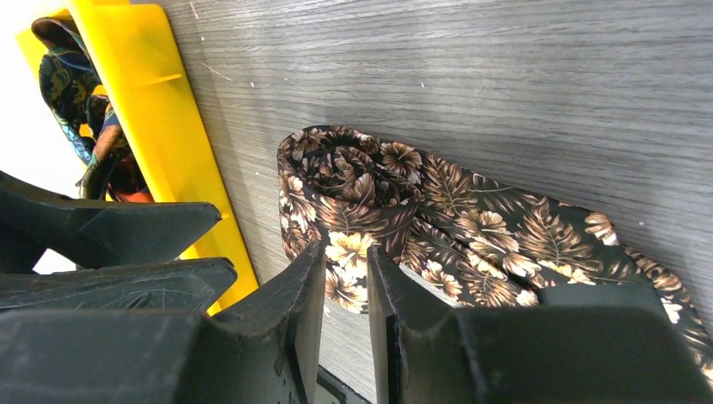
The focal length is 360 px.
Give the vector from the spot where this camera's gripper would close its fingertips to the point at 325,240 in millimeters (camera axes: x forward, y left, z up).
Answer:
(13, 9, 3)

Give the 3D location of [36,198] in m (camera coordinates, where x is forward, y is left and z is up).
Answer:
(0.189, 0.166, 0.004)

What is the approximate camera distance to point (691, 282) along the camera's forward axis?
4.82 inches

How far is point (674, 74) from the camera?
10.2cm

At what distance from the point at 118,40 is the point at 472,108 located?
235mm

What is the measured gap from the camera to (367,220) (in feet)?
0.488

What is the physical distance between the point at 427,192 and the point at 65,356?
5.95 inches

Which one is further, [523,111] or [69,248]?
[69,248]

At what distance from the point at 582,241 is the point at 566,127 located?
40mm

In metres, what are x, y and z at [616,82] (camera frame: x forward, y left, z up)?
(0.112, -0.082, 0.038)

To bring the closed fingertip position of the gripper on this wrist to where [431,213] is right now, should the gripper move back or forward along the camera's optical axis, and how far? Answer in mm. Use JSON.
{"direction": "forward", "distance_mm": 26}

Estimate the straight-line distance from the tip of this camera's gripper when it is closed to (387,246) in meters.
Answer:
0.020

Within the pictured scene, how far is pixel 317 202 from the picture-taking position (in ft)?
0.501

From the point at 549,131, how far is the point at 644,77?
1.21 inches

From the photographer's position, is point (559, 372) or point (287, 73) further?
point (287, 73)

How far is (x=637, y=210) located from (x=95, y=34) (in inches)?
11.75

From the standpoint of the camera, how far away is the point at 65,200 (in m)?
0.200

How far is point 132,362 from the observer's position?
31mm

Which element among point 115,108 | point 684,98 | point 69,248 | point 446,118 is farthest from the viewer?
point 115,108

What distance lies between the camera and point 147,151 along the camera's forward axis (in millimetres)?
262

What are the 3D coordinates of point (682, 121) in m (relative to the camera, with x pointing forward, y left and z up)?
(0.106, -0.097, 0.025)

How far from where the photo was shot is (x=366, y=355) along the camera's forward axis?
0.995 feet

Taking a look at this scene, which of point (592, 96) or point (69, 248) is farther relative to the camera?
point (69, 248)

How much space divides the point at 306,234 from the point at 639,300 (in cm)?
13.4

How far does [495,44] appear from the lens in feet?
0.426

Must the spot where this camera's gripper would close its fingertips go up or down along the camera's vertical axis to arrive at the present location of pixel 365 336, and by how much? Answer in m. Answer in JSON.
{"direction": "down", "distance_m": 0.085}

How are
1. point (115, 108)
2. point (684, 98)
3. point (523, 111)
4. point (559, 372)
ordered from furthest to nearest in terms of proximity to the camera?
point (115, 108) → point (523, 111) → point (684, 98) → point (559, 372)
